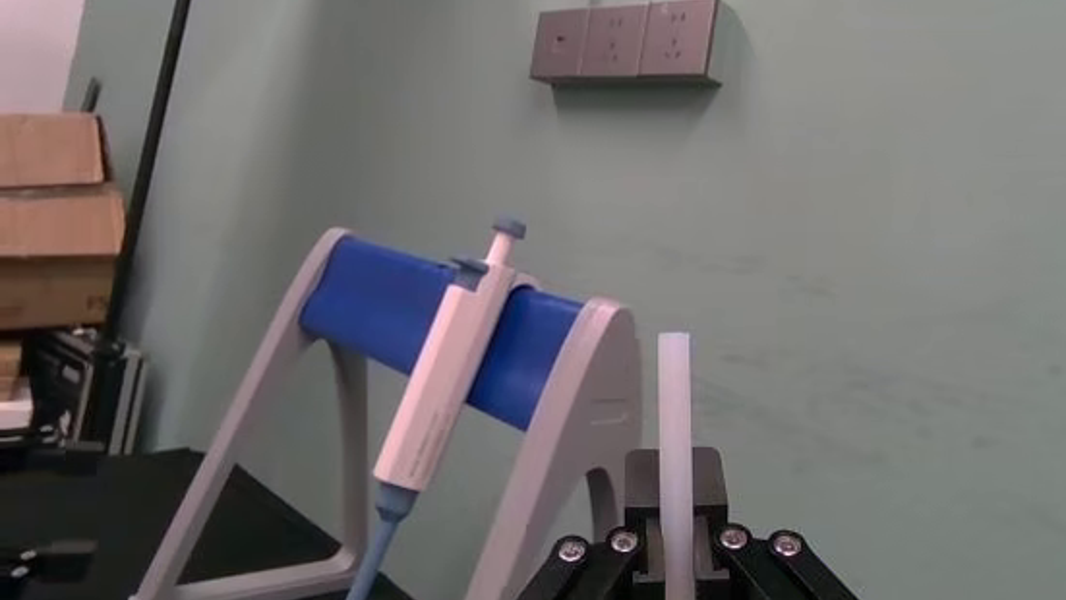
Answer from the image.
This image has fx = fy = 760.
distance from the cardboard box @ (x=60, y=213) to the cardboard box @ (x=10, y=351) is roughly 29.0 cm
